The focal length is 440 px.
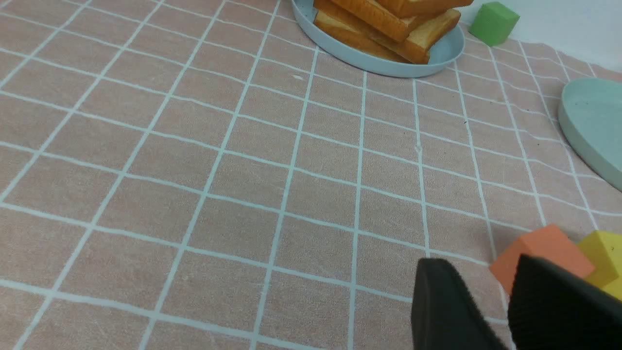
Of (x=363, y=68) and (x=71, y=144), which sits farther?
(x=363, y=68)

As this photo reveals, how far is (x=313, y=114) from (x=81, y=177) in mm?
170

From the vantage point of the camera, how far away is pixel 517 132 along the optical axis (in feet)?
1.321

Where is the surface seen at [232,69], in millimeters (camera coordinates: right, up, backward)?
(-66, 90, -358)

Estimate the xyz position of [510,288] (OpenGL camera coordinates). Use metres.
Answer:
(0.122, -0.067, -0.273)

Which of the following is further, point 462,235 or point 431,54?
point 431,54

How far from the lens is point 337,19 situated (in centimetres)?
41.0

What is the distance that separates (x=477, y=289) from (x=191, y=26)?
0.311 metres

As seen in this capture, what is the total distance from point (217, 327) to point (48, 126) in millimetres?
167

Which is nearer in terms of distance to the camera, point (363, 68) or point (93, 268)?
point (93, 268)

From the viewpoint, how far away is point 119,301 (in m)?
0.211

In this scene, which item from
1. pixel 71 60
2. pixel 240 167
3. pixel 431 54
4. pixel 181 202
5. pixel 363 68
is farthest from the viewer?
pixel 431 54

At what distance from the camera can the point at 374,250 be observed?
0.271 meters

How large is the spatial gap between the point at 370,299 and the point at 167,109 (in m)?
0.188

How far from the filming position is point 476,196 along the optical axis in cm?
32.9

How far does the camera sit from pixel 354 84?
389mm

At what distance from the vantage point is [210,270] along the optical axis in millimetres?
233

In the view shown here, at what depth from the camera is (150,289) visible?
218mm

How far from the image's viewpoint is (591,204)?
359mm

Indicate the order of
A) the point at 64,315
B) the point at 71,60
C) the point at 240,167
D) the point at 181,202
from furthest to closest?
the point at 71,60, the point at 240,167, the point at 181,202, the point at 64,315

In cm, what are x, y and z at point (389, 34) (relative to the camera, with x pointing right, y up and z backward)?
(6.8, 13.1, -39.2)

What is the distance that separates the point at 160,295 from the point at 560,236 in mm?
233

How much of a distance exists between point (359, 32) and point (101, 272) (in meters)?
0.305
